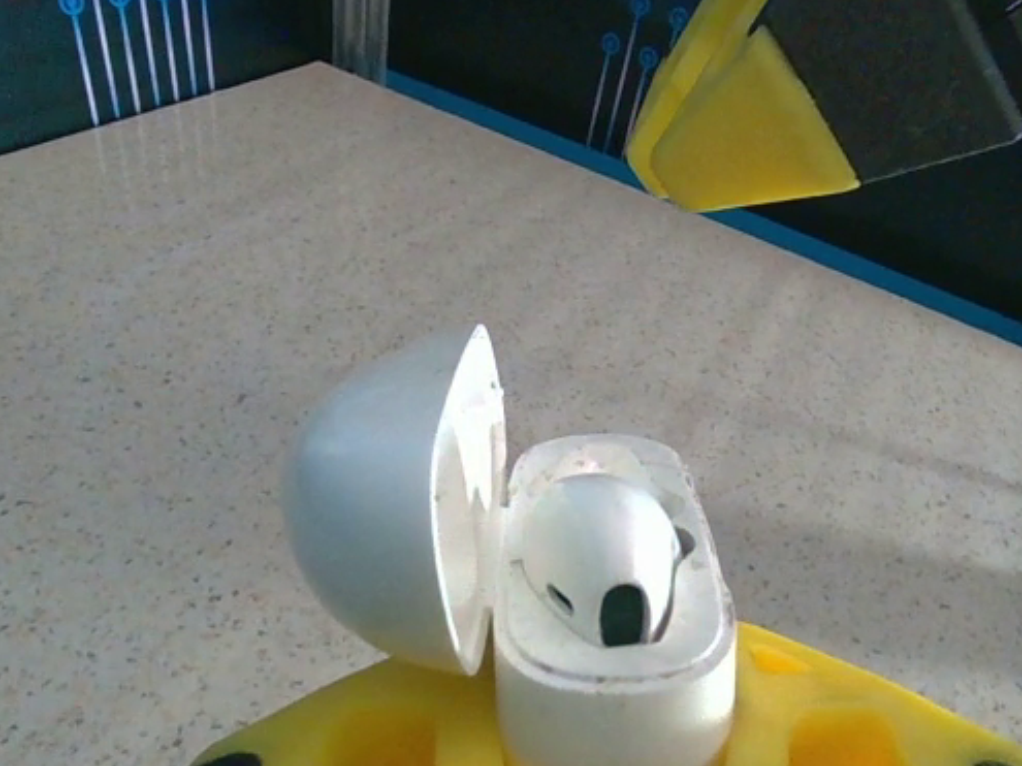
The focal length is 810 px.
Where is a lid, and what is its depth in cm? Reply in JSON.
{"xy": [399, 461], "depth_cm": 6.0}
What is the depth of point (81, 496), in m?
0.344
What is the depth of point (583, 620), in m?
0.063
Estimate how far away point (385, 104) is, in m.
0.722
